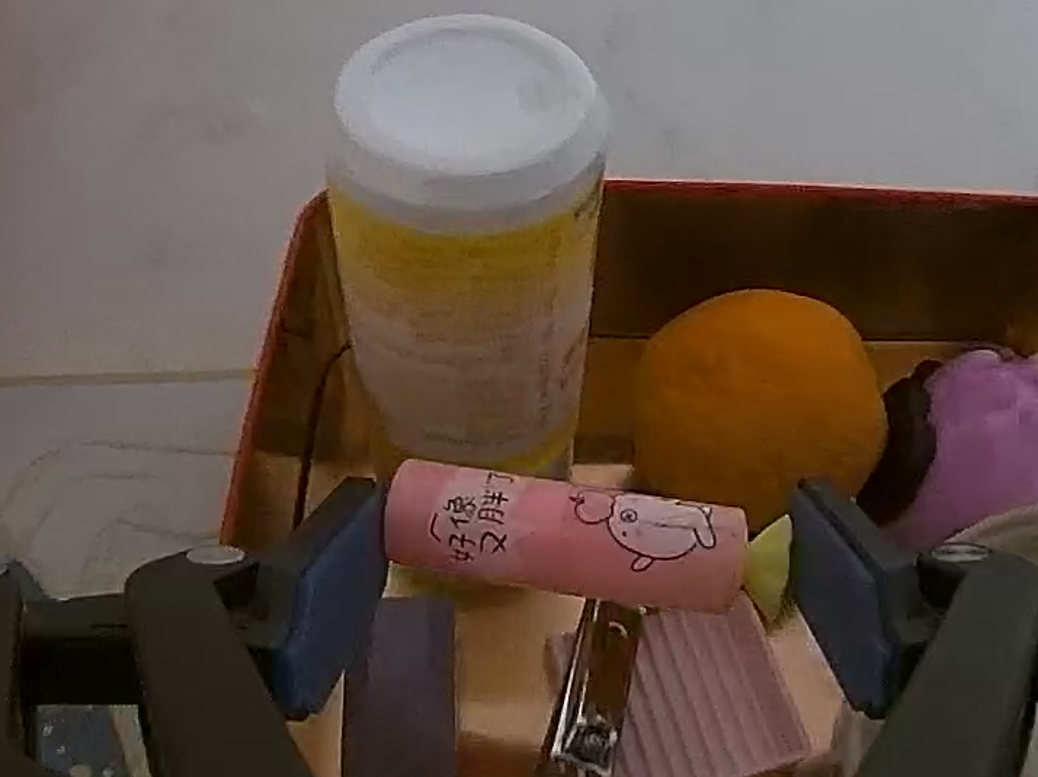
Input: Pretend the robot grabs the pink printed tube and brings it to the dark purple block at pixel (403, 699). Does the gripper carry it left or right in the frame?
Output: left
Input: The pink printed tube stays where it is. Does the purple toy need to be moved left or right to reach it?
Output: left
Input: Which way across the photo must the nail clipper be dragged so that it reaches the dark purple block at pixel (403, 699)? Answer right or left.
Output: left
